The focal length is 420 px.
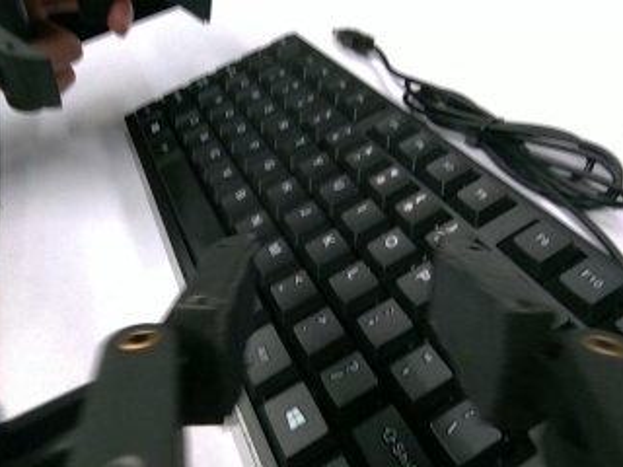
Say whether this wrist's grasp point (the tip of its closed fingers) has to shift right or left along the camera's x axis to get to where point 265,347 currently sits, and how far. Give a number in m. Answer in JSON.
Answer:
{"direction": "left", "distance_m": 0.021}

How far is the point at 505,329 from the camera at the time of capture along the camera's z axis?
6.9cm

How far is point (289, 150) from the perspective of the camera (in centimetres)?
20.3

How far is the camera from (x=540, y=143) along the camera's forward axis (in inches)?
7.49

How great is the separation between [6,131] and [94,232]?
16.9cm

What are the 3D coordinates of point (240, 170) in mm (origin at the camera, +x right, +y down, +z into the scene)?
(-36, -32, 211)

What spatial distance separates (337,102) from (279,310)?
12.5cm

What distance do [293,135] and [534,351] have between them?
164 mm

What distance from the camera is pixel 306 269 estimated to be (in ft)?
0.539

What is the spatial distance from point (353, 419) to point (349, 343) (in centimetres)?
2.4

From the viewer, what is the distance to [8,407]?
16.4 centimetres

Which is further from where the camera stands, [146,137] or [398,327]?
[146,137]

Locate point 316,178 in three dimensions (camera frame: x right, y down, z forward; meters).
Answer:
(0.002, -0.024, 0.187)

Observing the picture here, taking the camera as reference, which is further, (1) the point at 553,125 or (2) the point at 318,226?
(1) the point at 553,125

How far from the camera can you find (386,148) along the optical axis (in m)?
0.194

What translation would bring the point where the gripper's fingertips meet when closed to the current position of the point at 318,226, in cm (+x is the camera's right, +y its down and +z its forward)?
(-0.3, -0.9, 5.7)

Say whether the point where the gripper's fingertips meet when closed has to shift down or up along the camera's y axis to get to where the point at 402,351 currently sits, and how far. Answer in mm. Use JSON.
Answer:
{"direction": "down", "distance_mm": 30}

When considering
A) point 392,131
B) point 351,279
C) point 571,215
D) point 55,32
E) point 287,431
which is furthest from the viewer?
point 55,32

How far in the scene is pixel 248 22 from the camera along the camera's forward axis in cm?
35.8

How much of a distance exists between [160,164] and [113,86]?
15.2 cm

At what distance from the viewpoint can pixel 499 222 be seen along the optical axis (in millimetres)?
155

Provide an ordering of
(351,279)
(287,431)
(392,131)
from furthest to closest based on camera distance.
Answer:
(392,131)
(351,279)
(287,431)

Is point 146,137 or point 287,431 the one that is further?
point 146,137

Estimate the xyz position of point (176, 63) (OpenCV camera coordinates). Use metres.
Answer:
(-0.108, -0.135, 0.332)

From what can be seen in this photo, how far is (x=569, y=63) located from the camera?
9.48 inches

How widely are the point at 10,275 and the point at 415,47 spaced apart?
27.6 centimetres

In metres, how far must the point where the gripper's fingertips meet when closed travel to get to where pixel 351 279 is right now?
0.039
